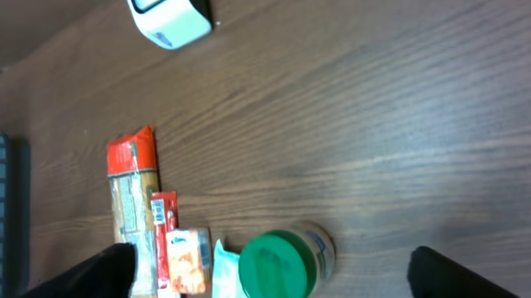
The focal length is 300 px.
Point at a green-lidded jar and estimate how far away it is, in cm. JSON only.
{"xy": [287, 258], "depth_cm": 24.4}
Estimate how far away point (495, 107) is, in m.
0.254
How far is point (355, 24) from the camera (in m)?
0.316
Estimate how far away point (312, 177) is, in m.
0.326
